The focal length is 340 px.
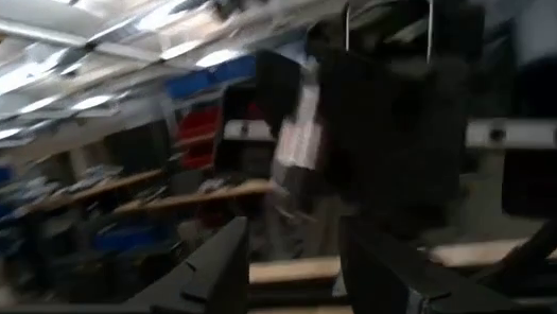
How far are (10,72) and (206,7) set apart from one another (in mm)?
2618

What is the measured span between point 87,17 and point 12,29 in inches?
51.81

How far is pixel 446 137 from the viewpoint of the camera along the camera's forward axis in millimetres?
133

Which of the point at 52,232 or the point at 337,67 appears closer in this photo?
the point at 337,67

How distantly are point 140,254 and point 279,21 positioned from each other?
317.6 cm

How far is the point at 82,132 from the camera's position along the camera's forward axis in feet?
15.318

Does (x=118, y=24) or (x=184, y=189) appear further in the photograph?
(x=118, y=24)

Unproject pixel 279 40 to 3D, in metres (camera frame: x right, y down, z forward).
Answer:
(0.005, -1.417, 4.270)

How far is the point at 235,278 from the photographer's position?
0.076 metres

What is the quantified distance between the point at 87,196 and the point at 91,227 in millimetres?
290

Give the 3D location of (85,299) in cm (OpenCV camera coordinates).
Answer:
(-147.3, 108.7, 247.0)

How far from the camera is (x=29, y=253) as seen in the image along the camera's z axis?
3156 millimetres

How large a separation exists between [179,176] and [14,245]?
189.6 centimetres

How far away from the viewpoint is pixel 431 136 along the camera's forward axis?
0.134 meters

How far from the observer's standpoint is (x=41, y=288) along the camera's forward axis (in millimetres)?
3198

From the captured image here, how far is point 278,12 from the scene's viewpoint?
163.85 inches

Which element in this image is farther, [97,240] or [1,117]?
[1,117]

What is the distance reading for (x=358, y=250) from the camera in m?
0.087

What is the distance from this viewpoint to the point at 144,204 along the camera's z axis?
2.939 metres

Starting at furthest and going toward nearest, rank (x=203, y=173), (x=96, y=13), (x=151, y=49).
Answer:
(x=151, y=49) → (x=96, y=13) → (x=203, y=173)

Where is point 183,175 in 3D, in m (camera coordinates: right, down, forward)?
(-0.813, 0.158, 2.870)

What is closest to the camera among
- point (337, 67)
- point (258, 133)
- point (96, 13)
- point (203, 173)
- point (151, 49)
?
point (337, 67)

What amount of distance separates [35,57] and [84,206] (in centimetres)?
229.7
